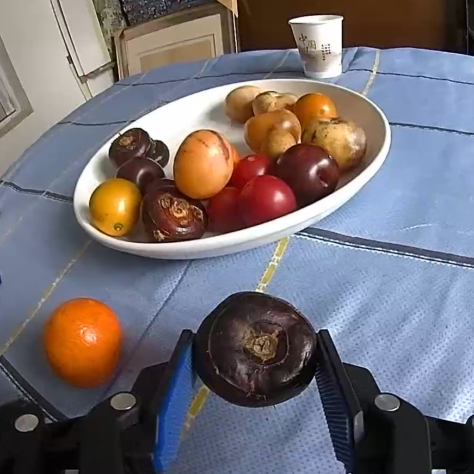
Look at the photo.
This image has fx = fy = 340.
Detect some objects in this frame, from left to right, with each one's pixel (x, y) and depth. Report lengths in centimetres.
orange fruit: [82, 337]; 14.2 cm
white oval plate: [170, 123]; 33.3 cm
brown potato: [238, 102]; 31.1 cm
brown potato: [257, 128]; 24.3 cm
brown potato: [269, 101]; 28.1 cm
brown potato: [277, 141]; 22.0 cm
orange fruit: [310, 107]; 25.6 cm
white paper cup: [318, 40]; 36.5 cm
brown potato: [346, 142]; 20.7 cm

